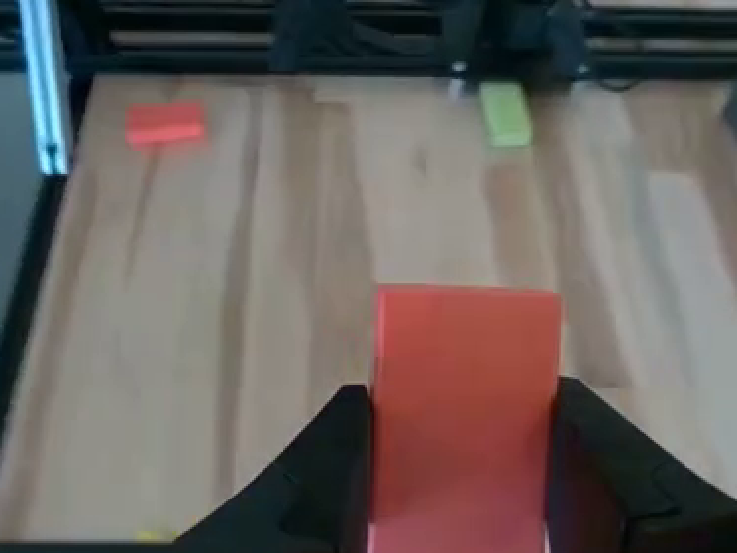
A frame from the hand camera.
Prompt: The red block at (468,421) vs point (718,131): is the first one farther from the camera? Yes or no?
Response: no

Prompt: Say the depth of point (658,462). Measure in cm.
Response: roughly 7.3 cm

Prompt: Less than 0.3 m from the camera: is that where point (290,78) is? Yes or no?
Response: no

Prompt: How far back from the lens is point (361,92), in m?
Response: roughly 0.560 m

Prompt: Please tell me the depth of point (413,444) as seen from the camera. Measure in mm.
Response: roughly 97 mm

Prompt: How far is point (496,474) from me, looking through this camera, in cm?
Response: roughly 9.7 cm

